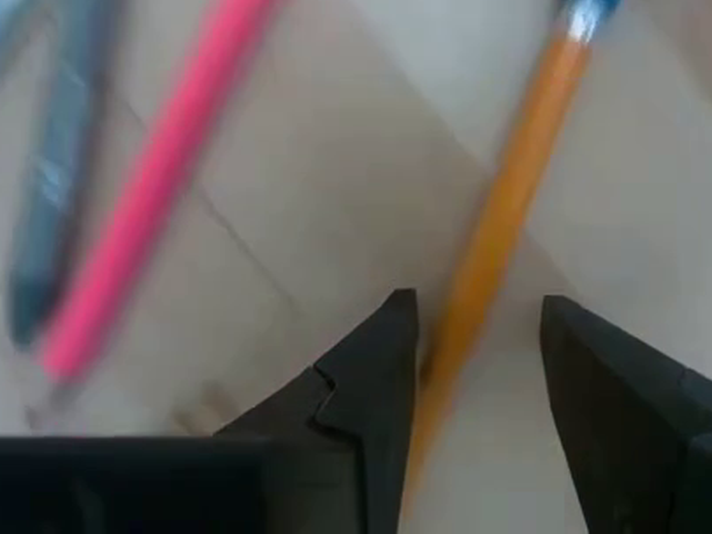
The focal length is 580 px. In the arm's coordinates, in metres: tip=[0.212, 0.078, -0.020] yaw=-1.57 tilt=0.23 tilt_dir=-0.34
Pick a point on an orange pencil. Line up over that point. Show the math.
Orange pencil: pixel (515, 190)
Where the gripper would land: (481, 319)
Error right in the picture ~ 0.006 m
Error up in the picture ~ 0.025 m
Picture right, in the arm's axes = (cos(yaw), sin(yaw)) = (cos(-1.57), sin(-1.57)) = (0.001, -1.000)
Picture up, in the arm's axes = (-sin(yaw), cos(yaw)) = (1.000, 0.001)
Move = error right * picture right + error up * picture up = 0.006 * (0.001, -1.000) + 0.025 * (1.000, 0.001) = (0.025, -0.006) m
Goal = tip + move = (0.212, 0.078) + (0.025, -0.006) = (0.237, 0.072) m
Length of the move = sqrt(0.025**2 + (-0.006)**2) = 0.026 m
Lined up to begin with (within 0.02 m)? 0.026 >= 0.02, so no
